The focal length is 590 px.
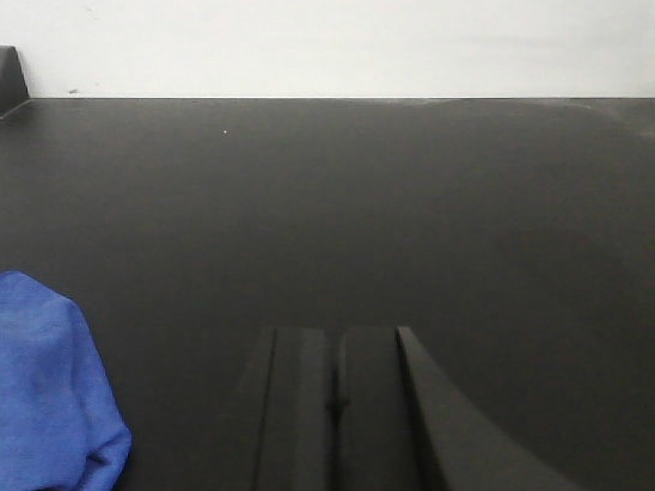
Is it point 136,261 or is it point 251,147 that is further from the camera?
point 251,147

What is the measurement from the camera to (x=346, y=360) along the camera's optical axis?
0.335ft

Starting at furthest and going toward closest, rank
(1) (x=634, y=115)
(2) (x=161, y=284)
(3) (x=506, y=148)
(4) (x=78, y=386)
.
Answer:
(1) (x=634, y=115) → (3) (x=506, y=148) → (2) (x=161, y=284) → (4) (x=78, y=386)

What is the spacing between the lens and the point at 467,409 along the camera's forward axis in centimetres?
8.7

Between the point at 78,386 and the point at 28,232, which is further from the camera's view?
the point at 28,232

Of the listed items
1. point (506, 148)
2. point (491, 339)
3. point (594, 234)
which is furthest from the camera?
point (506, 148)

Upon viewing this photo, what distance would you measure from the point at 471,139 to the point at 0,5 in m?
0.606

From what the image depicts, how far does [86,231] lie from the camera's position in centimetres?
49.2

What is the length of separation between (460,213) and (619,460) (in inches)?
10.11

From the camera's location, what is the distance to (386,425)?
0.090m

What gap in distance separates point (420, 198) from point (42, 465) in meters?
0.367

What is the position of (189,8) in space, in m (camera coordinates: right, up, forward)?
(-0.175, 0.300, 0.740)

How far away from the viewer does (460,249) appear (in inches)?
18.33

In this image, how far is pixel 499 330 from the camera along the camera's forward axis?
38.1 centimetres

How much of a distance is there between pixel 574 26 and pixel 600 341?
53.1 centimetres

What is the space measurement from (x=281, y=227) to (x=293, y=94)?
0.359 m

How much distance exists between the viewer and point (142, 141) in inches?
26.07

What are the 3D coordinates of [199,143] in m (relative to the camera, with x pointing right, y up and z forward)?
(-0.142, 0.113, 0.654)

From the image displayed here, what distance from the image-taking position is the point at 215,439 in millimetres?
83

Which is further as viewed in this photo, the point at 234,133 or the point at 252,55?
the point at 252,55

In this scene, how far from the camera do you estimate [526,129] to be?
0.689m

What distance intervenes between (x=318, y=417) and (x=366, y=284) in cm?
33.8

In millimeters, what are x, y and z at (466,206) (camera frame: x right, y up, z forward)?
(124, 35, 528)
